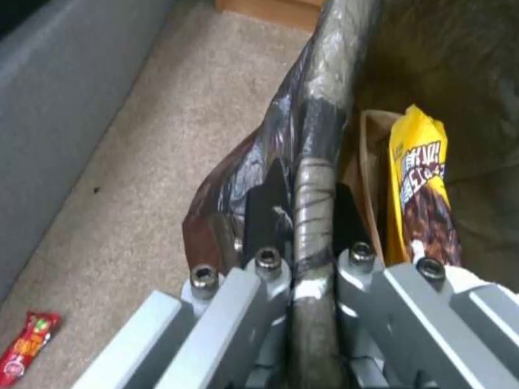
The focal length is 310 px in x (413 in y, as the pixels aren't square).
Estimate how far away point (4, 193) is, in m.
0.345
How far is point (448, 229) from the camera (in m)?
0.206
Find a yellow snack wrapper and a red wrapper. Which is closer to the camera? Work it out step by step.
Yellow snack wrapper: at (420, 222), depth ~ 20.8 cm
Red wrapper: at (9, 369), depth ~ 34.0 cm
Comparison: 20.8 < 34.0
Answer: yellow snack wrapper
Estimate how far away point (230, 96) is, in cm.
57.5
